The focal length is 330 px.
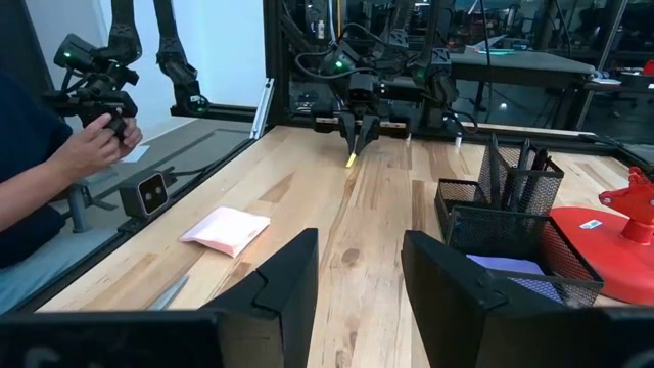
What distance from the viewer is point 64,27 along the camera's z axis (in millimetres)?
1685

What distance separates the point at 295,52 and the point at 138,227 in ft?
1.69

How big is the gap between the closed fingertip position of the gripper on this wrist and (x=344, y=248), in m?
0.27

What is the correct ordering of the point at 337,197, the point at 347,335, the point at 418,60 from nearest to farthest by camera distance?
the point at 347,335, the point at 337,197, the point at 418,60

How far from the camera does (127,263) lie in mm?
342

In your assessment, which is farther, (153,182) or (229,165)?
(229,165)

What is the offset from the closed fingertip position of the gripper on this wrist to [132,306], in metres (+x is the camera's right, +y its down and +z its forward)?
(-0.188, 0.089, 0.182)

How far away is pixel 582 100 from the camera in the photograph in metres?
2.96

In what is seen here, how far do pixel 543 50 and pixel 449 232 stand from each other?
1.30 metres

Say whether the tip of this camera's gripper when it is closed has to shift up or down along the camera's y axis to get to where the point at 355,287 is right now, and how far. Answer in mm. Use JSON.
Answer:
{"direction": "down", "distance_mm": 81}

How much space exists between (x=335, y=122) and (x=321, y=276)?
34.7cm

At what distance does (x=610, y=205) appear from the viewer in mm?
363

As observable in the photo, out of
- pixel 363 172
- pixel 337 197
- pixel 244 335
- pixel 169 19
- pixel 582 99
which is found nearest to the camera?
pixel 244 335

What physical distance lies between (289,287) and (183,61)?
854 millimetres

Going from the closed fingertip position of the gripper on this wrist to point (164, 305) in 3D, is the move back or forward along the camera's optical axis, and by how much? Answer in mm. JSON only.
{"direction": "forward", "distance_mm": 182}

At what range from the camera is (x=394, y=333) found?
27.6 centimetres

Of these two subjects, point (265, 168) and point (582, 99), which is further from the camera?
point (582, 99)

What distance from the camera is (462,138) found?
70.9cm

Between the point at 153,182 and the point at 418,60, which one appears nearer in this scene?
the point at 153,182

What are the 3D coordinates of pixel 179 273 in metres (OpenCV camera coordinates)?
(-0.153, 0.088, 0.331)

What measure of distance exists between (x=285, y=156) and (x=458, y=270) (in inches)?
21.91

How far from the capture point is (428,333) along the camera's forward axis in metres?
0.08

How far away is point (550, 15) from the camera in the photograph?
127.4cm

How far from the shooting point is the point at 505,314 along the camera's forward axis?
55 millimetres

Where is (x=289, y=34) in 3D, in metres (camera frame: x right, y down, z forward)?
(-0.092, -0.320, 0.703)

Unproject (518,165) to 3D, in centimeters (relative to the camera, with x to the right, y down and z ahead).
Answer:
(21.8, -2.3, 38.9)

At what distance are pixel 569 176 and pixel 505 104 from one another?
9.910 ft
